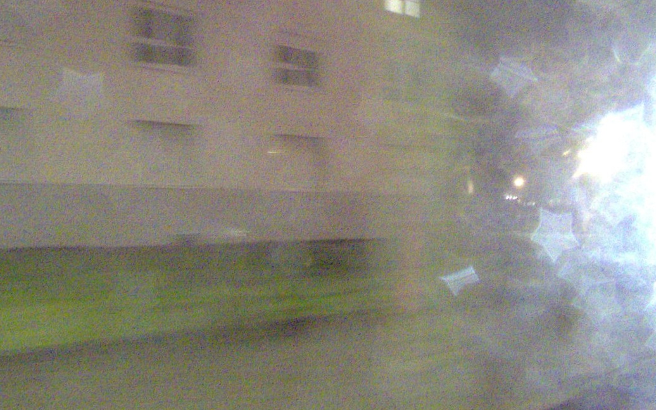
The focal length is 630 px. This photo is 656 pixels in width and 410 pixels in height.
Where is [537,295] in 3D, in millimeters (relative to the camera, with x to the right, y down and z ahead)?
(3097, 1287, 9026)

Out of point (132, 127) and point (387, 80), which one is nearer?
point (132, 127)

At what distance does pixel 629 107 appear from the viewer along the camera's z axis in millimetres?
62547

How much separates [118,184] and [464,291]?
9152 millimetres

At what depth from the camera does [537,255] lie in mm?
14141

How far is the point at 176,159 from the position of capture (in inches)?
616

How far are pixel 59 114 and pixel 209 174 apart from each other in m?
3.57

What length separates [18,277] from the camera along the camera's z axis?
365 inches

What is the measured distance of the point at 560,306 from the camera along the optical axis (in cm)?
827

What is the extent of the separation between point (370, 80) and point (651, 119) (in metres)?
48.5

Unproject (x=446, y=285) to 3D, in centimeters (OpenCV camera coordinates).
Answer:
(178, 115, 922)

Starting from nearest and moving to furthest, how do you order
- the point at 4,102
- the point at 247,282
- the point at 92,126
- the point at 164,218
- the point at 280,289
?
the point at 280,289 → the point at 247,282 → the point at 4,102 → the point at 92,126 → the point at 164,218

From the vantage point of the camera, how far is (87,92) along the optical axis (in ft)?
47.1

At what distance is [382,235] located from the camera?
19.3m

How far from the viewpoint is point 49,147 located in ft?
45.7

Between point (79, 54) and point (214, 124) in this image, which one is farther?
point (214, 124)

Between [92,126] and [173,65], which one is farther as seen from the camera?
[173,65]

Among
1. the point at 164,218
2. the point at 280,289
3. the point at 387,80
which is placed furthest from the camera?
the point at 387,80

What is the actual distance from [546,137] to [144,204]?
42.9m

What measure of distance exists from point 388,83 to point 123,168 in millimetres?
8477

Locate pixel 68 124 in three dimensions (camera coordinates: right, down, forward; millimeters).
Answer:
(-5511, -1660, 14106)

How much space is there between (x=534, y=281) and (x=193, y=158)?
366 inches

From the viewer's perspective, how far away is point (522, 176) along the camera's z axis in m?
53.2
